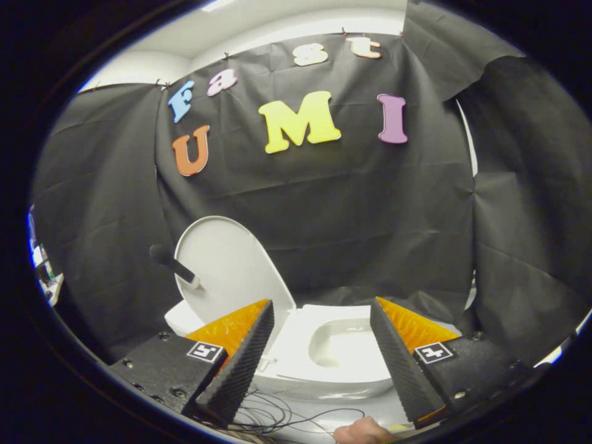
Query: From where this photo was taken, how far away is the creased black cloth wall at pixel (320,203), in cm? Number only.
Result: 100.8
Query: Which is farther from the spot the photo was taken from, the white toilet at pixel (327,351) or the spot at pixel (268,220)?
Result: spot at pixel (268,220)
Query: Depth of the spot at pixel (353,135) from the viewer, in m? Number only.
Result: 0.849
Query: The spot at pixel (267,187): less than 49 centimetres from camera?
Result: No
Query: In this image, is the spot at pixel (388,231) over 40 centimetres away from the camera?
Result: Yes
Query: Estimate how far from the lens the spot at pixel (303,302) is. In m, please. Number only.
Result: 1.249
